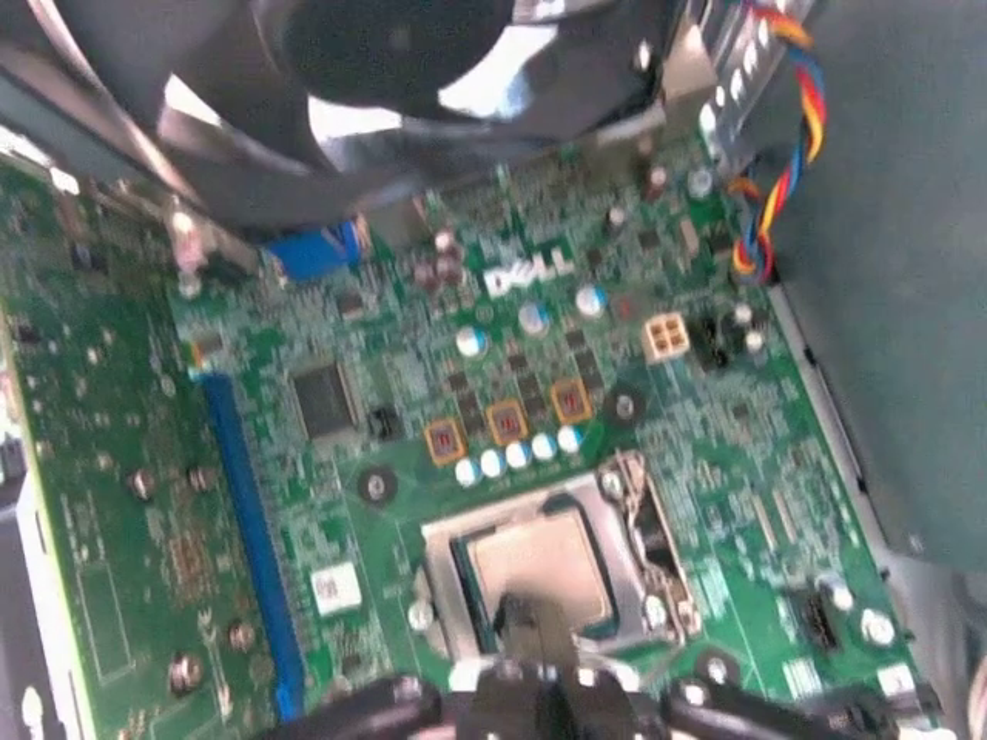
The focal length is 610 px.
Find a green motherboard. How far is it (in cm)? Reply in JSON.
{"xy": [540, 370], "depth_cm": 18.0}
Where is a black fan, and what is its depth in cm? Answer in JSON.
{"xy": [252, 57], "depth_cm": 9.5}
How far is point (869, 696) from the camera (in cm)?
15.6
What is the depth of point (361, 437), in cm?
18.2
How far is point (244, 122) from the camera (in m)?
0.111
